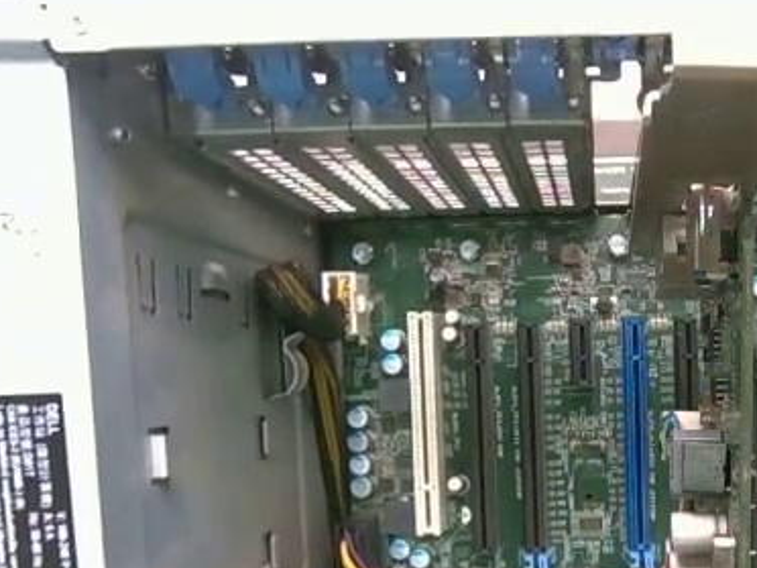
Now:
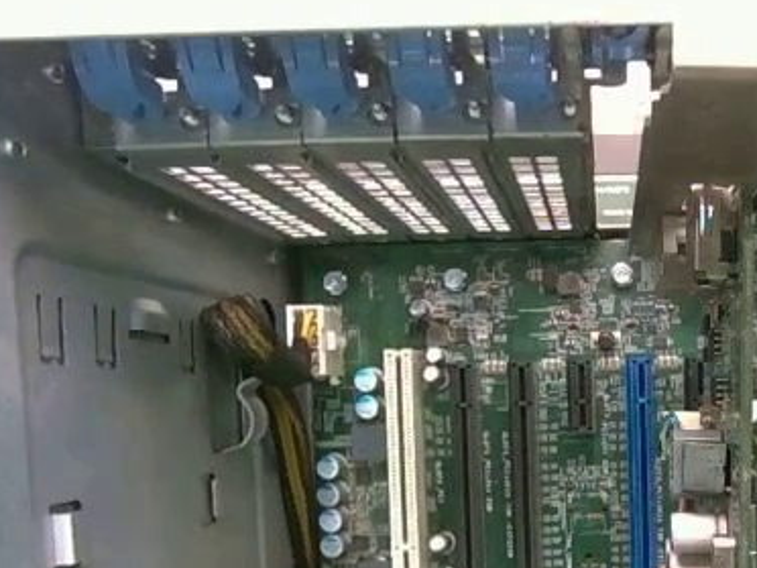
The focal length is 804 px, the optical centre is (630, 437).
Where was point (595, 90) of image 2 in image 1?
[594, 85]
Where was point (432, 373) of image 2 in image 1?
[450, 333]
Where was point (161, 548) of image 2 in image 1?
[226, 475]
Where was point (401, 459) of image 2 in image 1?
[423, 409]
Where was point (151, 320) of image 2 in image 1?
[217, 280]
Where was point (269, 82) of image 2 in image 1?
[324, 78]
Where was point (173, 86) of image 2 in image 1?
[244, 81]
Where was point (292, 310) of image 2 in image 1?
[327, 276]
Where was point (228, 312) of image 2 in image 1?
[279, 275]
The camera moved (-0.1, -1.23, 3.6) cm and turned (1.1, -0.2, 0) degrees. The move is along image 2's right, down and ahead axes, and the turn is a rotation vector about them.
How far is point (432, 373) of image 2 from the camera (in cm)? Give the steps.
In image 1: (450, 333)
Lens distortion: small
Corrected for the turn = (450, 333) rotated by (-1.1, 0.2, 0) degrees = (453, 349)
Parallax in y = 349 - 373 = -24 px
Pixels from centre = 349 - 437 = -88 px
Depth = (focal length · move down - pixels from centre · move ahead) / parallax = (804 · (-1.23) - (-88) · 3.6) / (-24) = (-988.92 - (-316.8)) / (-24) = -672.12 / (-24) = 28.0 cm
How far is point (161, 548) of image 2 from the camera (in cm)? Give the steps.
In image 1: (226, 475)
Lens distortion: small
Corrected for the turn = (226, 475) rotated by (-1.1, 0.2, 0) degrees = (229, 490)
Parallax in x = 229 - 161 = 68 px
Pixels from centre = 229 - 630 = -401 px
Depth = (focal length · move right - pixels from centre · move ahead) / parallax = (804 · (-0.1) - (-401) · 3.6) / 68 = (-80.4 - (-1443.6)) / 68 = 1363.2 / 68 = 20.0 cm
